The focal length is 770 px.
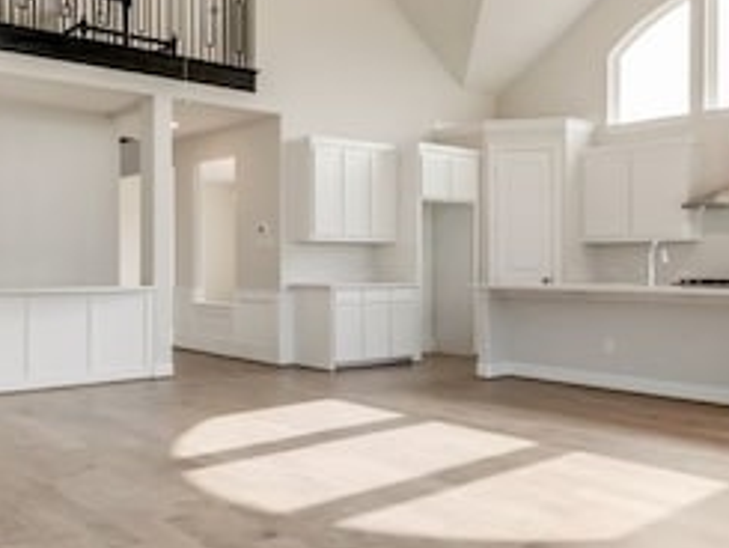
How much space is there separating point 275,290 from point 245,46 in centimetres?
257

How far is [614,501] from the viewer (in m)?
3.71

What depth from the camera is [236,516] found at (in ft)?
10.4

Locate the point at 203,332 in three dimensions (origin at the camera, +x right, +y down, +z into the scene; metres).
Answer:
(-1.93, 0.68, 8.79)

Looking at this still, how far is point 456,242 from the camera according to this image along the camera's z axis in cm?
982

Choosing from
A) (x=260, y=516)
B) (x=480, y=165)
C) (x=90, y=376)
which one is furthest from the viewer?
(x=480, y=165)

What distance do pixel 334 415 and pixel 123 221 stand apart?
4029 mm

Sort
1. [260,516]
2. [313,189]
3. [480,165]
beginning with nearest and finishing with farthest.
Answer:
[260,516]
[313,189]
[480,165]

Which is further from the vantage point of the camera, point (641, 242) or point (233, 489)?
point (641, 242)

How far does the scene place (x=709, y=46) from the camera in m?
9.04

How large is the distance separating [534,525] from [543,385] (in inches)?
155

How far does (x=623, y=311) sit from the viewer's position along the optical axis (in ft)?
23.2

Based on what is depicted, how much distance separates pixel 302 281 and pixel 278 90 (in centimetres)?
203

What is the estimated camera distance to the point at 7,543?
2685 millimetres

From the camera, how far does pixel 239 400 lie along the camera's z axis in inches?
231

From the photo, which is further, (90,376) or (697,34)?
(697,34)

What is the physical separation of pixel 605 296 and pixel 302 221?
291cm

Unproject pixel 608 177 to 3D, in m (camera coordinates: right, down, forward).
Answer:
(2.58, -1.09, 9.33)

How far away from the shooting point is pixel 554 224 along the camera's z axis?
9.34m

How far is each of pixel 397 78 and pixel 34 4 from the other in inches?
170

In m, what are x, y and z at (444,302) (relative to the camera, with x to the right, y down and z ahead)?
(0.86, 0.33, 9.79)

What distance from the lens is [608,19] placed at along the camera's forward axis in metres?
9.69
